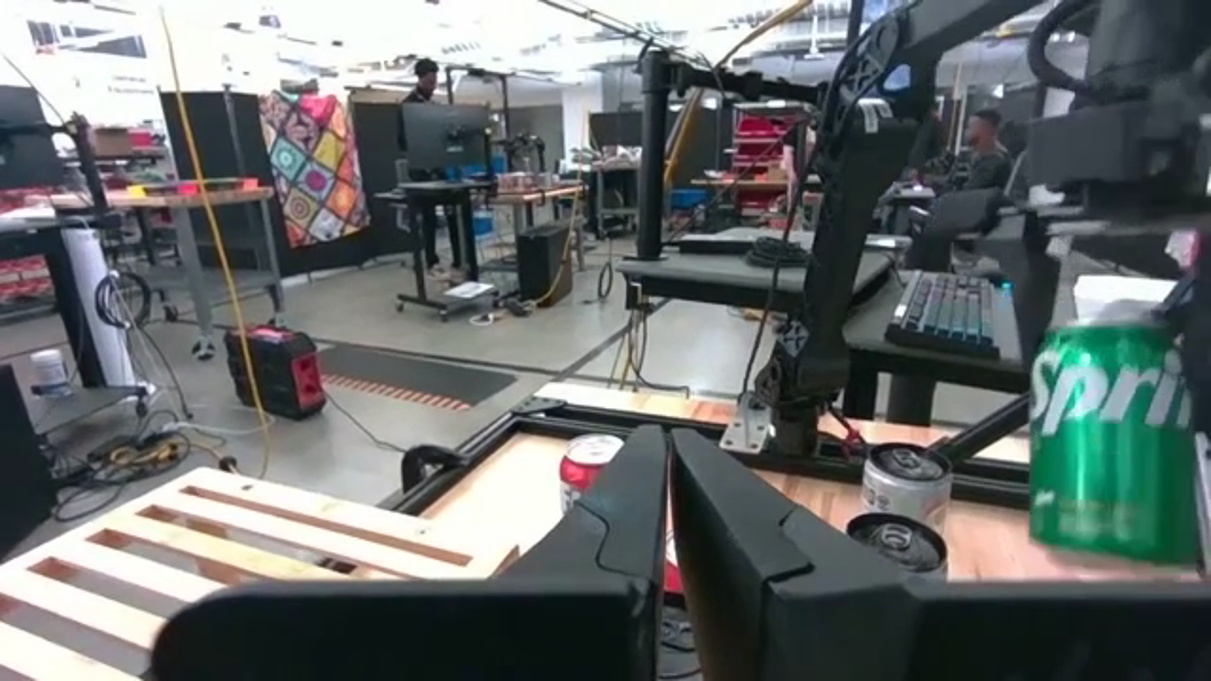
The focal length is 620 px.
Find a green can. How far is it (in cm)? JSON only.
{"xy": [1111, 436], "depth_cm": 29.0}
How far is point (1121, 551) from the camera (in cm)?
28.5
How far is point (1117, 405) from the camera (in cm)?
29.1
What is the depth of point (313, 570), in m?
0.316
